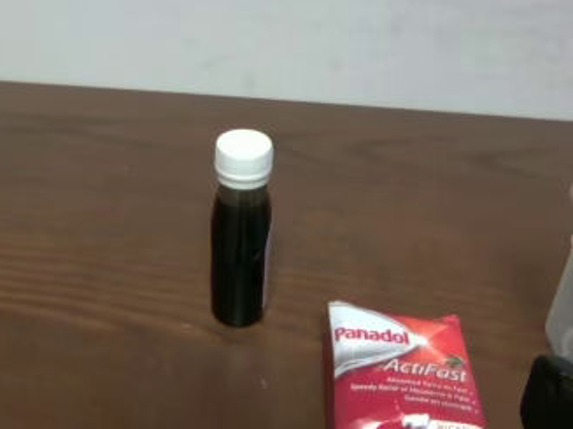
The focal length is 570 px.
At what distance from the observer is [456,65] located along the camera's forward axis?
23.02 inches

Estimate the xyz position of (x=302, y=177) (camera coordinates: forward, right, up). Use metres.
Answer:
(0.484, 0.012, 0.032)

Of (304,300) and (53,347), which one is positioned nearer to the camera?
(53,347)

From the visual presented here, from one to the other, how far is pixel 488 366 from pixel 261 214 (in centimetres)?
15.2

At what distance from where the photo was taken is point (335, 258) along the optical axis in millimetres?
397

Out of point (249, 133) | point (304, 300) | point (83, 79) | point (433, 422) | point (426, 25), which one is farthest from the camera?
point (83, 79)

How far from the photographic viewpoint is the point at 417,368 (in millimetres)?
276

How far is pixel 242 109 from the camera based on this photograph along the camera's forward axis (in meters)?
0.59

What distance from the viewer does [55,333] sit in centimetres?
32.1

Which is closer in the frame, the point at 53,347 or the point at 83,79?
the point at 53,347

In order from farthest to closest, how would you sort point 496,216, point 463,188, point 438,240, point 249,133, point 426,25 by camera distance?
1. point 426,25
2. point 463,188
3. point 496,216
4. point 438,240
5. point 249,133

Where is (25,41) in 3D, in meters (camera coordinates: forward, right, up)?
(0.587, -0.283, 0.188)

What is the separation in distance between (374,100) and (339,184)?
17.1 cm

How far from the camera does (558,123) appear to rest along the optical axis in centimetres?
60.8

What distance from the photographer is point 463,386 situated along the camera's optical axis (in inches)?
10.71

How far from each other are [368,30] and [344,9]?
33mm

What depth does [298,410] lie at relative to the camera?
0.29 meters

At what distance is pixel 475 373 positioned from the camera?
0.32 meters

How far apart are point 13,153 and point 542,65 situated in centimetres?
51.6

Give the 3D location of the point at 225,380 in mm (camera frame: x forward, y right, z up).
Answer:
(305, -33, -88)

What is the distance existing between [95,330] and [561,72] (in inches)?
20.06

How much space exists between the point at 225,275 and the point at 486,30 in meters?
0.40
